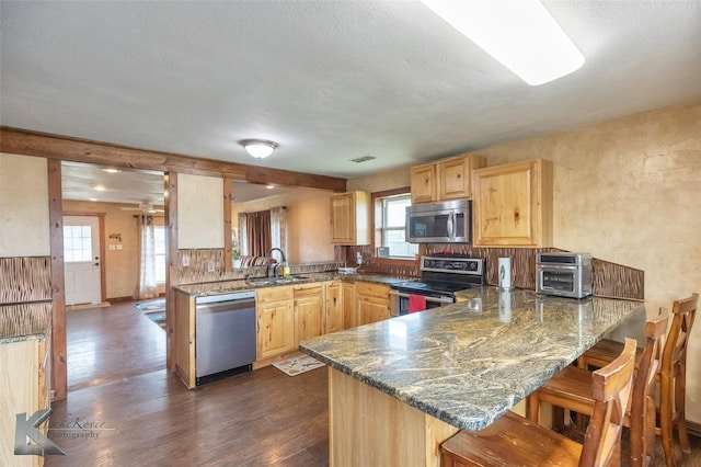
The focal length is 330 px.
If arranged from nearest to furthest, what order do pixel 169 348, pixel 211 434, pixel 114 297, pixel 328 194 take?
pixel 211 434 → pixel 169 348 → pixel 328 194 → pixel 114 297

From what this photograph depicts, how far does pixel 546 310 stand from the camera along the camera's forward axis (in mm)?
2229

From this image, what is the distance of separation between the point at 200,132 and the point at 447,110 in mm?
2026

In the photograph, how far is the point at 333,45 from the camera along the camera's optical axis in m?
1.54

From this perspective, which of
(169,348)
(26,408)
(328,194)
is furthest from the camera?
(328,194)

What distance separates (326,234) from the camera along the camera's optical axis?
5.74 metres

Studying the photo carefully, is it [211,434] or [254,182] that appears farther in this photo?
[254,182]

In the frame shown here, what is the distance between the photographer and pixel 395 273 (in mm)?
4391

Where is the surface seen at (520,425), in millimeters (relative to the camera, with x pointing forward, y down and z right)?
(1275, 753, 667)

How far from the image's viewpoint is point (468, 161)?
3234 millimetres

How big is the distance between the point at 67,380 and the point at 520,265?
4417 mm

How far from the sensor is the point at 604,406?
898 millimetres

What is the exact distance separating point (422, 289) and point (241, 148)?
2.32 m

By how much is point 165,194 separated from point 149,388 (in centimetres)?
193

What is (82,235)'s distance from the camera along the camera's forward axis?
23.1 feet

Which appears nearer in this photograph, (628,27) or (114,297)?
(628,27)

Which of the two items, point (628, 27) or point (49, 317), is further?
point (49, 317)

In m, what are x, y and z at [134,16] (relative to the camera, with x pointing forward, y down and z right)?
(1.33, -0.88, -0.88)

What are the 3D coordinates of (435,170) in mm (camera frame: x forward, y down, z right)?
(3516, -680, 916)

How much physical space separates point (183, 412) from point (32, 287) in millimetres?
1681

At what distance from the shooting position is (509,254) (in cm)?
322

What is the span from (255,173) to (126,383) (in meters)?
2.61

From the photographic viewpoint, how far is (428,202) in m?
3.62
